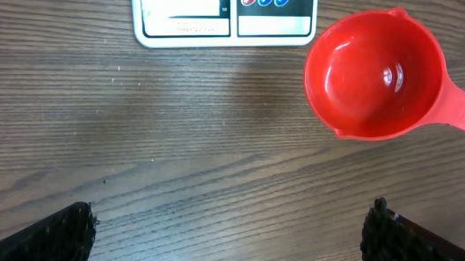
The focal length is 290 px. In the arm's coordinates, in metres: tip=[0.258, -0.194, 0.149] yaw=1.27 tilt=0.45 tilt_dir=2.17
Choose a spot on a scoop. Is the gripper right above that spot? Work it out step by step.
Scoop: at (382, 90)
Where the gripper would land: (179, 137)
Gap right in the picture ~ 0.098 m
Gap up in the picture ~ 0.042 m
Picture right, in the arm's axes = (cos(yaw), sin(yaw)) = (cos(1.27), sin(1.27)) = (0.296, 0.955)
Picture up, in the arm's axes = (-sin(yaw), cos(yaw)) = (-0.955, 0.296)
Move = gap right * picture right + gap up * picture up = 0.098 * (0.296, 0.955) + 0.042 * (-0.955, 0.296) = (-0.011, 0.106) m
Target = tip + move = (0.258, -0.194) + (-0.011, 0.106) = (0.247, -0.088) m
Length of the move = sqrt((-0.011)**2 + 0.106**2) = 0.107 m
Lined up (within 0.02 m)? 0.107 >= 0.02, so no
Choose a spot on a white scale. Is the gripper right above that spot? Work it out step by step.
White scale: at (229, 3)
Where the gripper would land: (179, 137)
Gap right in the picture ~ 0.038 m
Gap up in the picture ~ 0.109 m
Picture right, in the arm's axes = (cos(yaw), sin(yaw)) = (cos(1.27), sin(1.27)) = (0.296, 0.955)
Picture up, in the arm's axes = (-sin(yaw), cos(yaw)) = (-0.955, 0.296)
Move = gap right * picture right + gap up * picture up = 0.038 * (0.296, 0.955) + 0.109 * (-0.955, 0.296) = (-0.093, 0.069) m
Target = tip + move = (0.258, -0.194) + (-0.093, 0.069) = (0.165, -0.125) m
Length of the move = sqrt((-0.093)**2 + 0.069**2) = 0.116 m
Lined up (within 0.02 m)? 0.116 >= 0.02, so no
